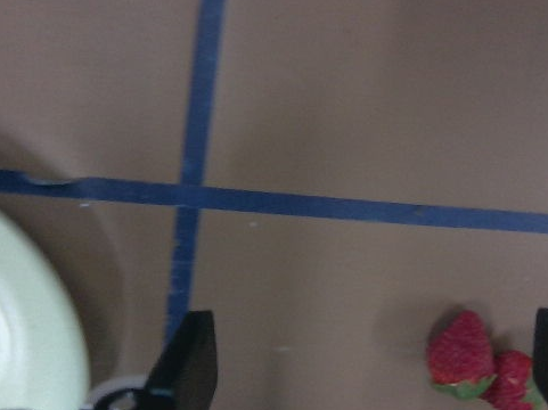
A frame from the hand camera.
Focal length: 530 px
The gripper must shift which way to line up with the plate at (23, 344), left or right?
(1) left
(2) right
1
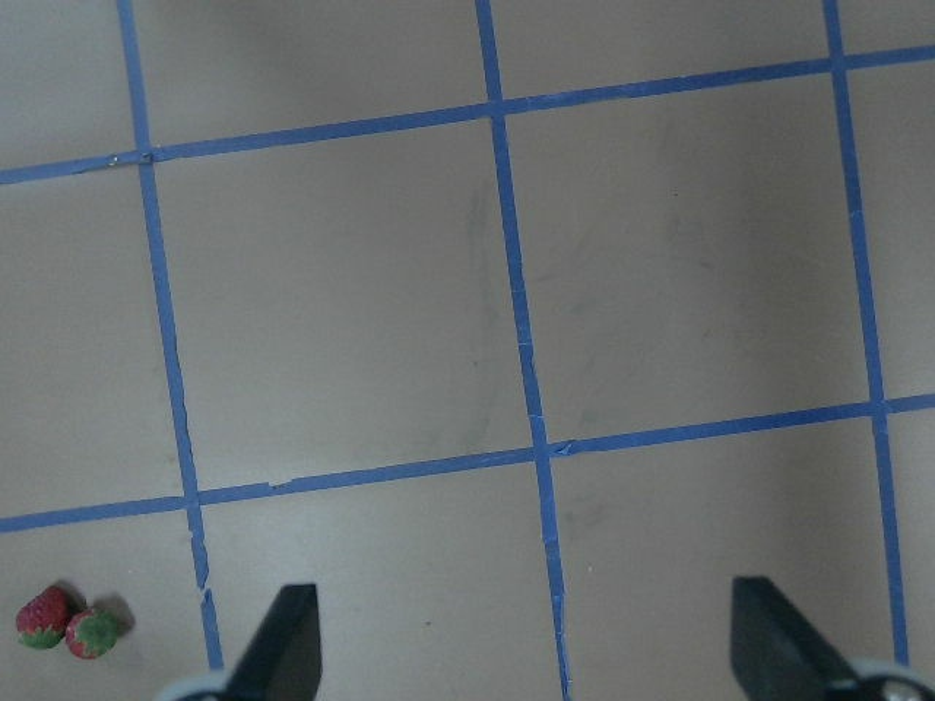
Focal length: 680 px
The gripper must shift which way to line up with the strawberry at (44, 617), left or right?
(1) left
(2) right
1
